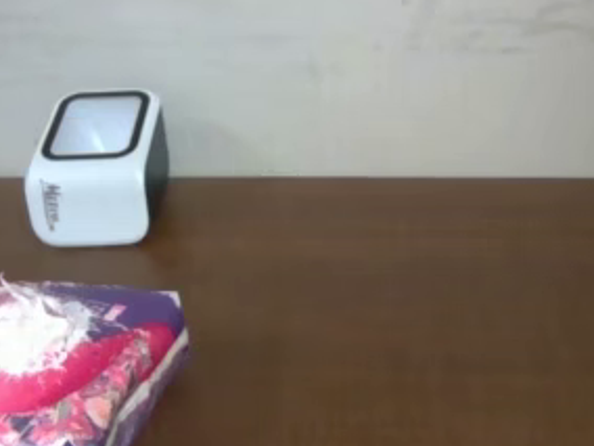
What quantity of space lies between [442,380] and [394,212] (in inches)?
8.54

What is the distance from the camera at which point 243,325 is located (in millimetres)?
432

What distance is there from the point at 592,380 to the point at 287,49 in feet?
1.23

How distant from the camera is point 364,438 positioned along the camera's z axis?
0.34 m

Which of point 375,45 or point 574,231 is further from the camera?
point 375,45

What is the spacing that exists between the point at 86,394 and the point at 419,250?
27.8 centimetres

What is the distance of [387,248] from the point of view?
509 millimetres

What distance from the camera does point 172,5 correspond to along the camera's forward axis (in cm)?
59.3

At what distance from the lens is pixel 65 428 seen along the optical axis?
0.28 metres

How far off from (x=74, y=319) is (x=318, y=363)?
5.38 inches

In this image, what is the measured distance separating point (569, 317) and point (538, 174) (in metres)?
0.23

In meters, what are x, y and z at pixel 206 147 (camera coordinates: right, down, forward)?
(-0.082, -0.069, 0.647)

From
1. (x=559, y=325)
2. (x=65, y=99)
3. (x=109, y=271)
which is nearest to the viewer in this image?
(x=559, y=325)

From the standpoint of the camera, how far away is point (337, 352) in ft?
1.31

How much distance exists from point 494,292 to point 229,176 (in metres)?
0.30

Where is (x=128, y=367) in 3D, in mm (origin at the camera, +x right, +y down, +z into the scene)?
(-77, 67, 319)

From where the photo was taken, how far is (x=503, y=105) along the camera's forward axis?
0.58 metres

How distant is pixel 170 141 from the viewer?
0.65 m

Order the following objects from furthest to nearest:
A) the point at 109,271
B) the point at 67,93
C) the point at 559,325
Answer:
1. the point at 67,93
2. the point at 109,271
3. the point at 559,325

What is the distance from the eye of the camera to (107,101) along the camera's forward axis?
22.99 inches

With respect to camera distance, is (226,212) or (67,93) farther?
(67,93)

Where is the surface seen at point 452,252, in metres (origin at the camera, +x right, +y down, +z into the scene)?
(0.116, 0.022, 0.495)

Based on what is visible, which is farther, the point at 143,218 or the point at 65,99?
the point at 65,99
